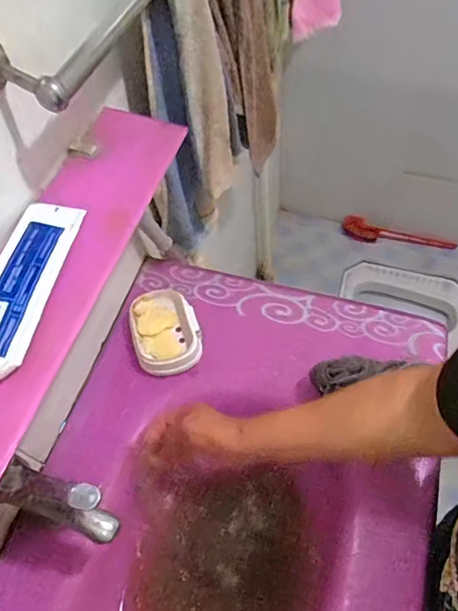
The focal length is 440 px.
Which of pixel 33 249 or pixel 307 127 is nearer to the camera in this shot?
pixel 33 249

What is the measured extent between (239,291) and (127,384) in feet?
0.72

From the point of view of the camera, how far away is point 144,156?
20.05 inches

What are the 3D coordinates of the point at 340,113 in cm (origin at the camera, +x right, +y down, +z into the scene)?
(36.2, -59.9, 147.3)

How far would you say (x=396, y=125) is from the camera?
141.5cm

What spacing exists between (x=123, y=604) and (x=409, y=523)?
36.2 cm

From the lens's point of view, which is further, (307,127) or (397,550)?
(307,127)

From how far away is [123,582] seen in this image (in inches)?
20.78

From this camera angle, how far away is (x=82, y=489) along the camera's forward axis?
382mm

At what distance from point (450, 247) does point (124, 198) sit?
5.022 ft

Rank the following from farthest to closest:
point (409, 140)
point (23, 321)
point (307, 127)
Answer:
point (307, 127) > point (409, 140) > point (23, 321)

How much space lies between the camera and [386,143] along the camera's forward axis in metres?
1.49

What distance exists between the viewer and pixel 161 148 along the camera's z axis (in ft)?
1.69

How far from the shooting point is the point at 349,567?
504 mm

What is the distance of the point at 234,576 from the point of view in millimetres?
532

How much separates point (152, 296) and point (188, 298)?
0.194 ft

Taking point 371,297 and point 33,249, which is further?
point 371,297

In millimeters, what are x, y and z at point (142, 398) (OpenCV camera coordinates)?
(-120, 134, 637)

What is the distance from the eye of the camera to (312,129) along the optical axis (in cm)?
158.2

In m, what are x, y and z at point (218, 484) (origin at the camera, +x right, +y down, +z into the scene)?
(-0.014, 0.243, 0.581)

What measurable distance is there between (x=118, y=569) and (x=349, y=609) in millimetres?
289

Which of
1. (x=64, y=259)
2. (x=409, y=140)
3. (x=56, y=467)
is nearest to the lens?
(x=64, y=259)

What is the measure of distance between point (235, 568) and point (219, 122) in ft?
1.98
